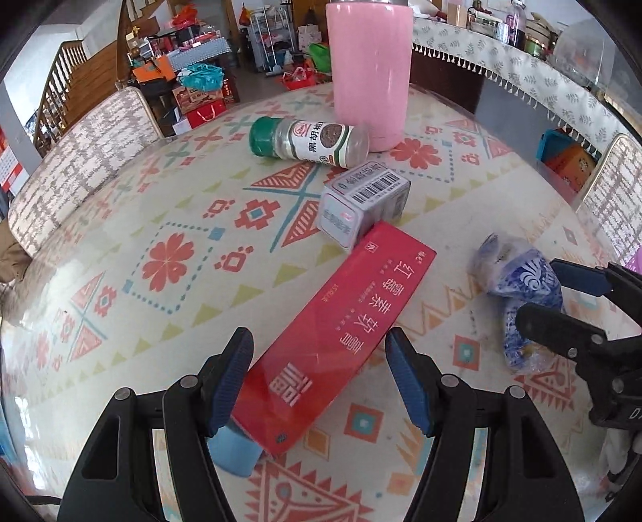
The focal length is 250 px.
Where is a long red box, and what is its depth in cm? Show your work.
Pixel: (337, 333)
Endpoints: (302, 309), (364, 363)
Size in the image = √((364 − 302)² + (363 − 309)²) = 82 px
Physical size ≈ 3.9 cm
Depth = focal length × physical size ÷ size in the image = 250 × 3.9 ÷ 82 = 11.9 cm
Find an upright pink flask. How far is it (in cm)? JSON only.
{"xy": [369, 68], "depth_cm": 13.9}
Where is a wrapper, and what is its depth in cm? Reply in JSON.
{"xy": [522, 289], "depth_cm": 10.6}
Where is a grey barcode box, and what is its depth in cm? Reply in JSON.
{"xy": [361, 204], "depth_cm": 13.4}
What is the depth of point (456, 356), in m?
0.120
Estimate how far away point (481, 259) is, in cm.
13.8
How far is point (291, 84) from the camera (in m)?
1.829
